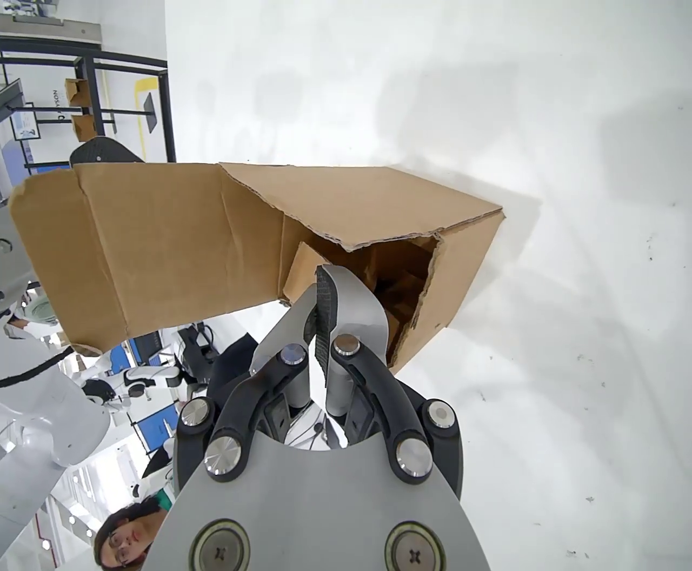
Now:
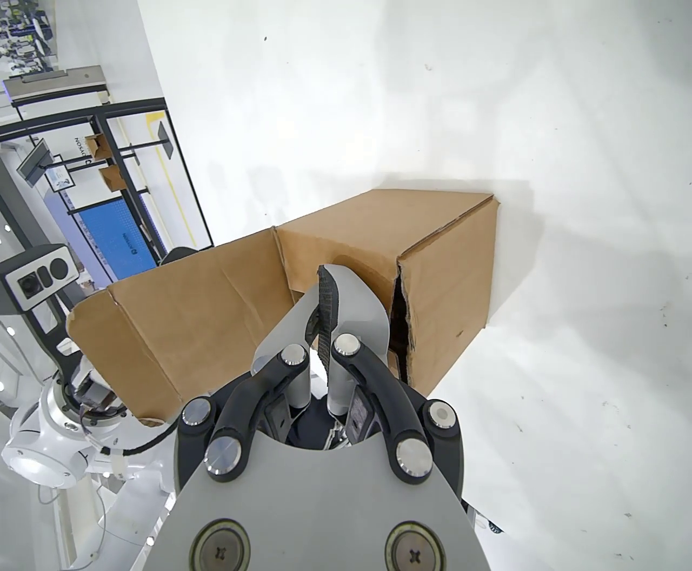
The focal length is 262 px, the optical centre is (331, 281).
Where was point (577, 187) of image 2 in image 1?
[575, 116]
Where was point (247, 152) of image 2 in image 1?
[244, 90]
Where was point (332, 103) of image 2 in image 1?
[347, 33]
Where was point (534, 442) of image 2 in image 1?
[497, 411]
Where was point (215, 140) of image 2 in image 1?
[211, 78]
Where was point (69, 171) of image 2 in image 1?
[38, 121]
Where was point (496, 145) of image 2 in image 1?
[504, 75]
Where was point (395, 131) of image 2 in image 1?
[407, 61]
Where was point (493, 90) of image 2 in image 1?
[508, 21]
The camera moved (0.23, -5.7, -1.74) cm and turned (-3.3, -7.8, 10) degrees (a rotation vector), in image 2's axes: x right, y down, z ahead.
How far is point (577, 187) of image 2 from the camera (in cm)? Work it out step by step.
Same point in image 1: (575, 116)
Lens distortion: too large to triangulate
Depth ≈ 10.0 cm
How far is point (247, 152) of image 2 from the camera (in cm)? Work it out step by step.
Same point in image 1: (244, 90)
Lens distortion: too large to triangulate
Depth ≈ 27.3 cm
